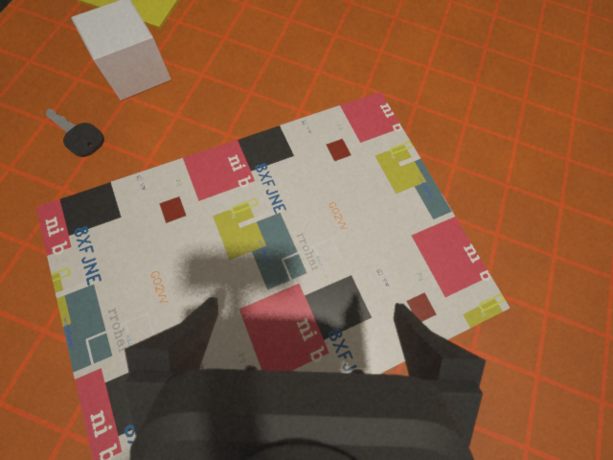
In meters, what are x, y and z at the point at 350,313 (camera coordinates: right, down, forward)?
(0.031, 0.061, 0.247)

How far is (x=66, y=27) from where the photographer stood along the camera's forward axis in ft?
1.026

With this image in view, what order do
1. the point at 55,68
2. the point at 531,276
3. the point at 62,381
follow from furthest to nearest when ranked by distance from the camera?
the point at 55,68, the point at 531,276, the point at 62,381

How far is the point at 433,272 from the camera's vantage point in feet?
0.855

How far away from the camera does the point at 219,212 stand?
26.5 cm

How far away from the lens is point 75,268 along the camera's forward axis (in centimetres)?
24.5

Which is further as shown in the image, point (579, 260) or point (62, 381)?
point (579, 260)

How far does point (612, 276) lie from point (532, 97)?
0.562 ft

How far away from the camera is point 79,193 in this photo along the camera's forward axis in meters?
0.263

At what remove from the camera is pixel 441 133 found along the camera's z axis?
301 mm

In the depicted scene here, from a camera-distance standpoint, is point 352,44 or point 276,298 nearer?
point 276,298

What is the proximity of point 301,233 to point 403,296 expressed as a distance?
0.090 metres

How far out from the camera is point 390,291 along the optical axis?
0.254 m

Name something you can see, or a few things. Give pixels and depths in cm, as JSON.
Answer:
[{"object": "key", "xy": [79, 135], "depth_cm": 27.5}, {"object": "block", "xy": [122, 48], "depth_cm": 25.4}]

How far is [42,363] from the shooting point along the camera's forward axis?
8.86 inches

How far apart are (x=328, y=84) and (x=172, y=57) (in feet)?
0.467

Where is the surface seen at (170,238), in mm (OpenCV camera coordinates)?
(-102, 6, 256)

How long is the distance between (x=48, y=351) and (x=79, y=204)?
0.345ft
